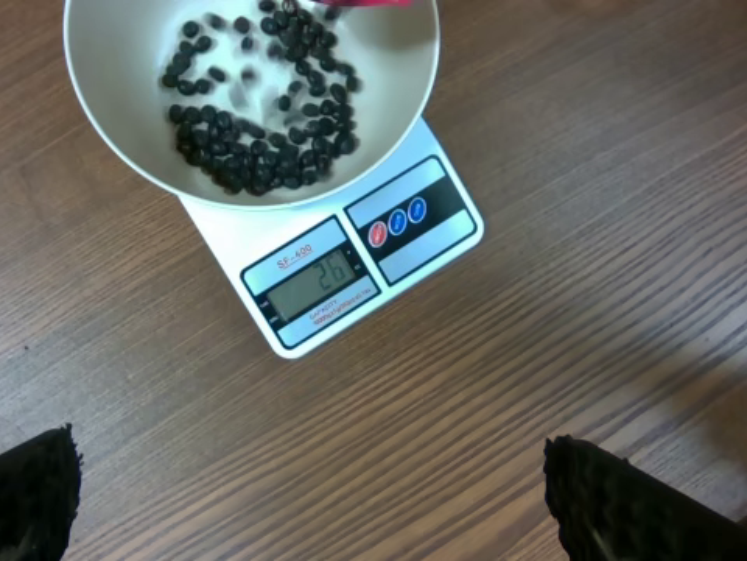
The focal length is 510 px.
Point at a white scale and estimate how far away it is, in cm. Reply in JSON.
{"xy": [326, 257], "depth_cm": 30.4}
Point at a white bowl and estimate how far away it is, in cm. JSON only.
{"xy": [122, 31], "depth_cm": 25.4}
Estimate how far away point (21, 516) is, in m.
0.079
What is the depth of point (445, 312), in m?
0.328
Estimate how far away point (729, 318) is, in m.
0.341
